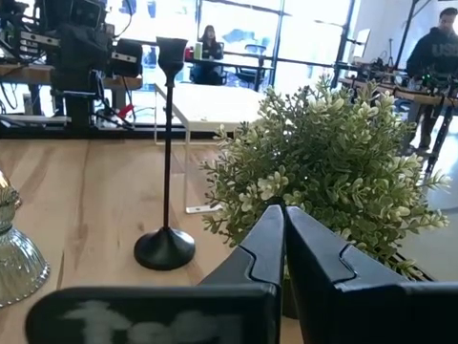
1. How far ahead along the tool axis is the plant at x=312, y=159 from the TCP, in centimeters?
The remaining forward travel before the fingers are even with the plant at x=312, y=159 is 11.0cm.
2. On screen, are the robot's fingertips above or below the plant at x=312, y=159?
In the camera image, the robot's fingertips are below the plant at x=312, y=159.
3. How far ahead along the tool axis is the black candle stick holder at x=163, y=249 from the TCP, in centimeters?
The remaining forward travel before the fingers are even with the black candle stick holder at x=163, y=249 is 19.8cm.
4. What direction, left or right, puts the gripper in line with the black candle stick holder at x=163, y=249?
The side of the gripper that the black candle stick holder at x=163, y=249 is on is the left.
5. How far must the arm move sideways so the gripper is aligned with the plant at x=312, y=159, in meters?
In the left-right direction, the plant at x=312, y=159 is displaced from the claw by 0.025m right.
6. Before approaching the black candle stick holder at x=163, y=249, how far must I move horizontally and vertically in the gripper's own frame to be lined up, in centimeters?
Aligning the claw with the black candle stick holder at x=163, y=249 in the gripper's own frame takes 12.0cm left and 14.9cm down.
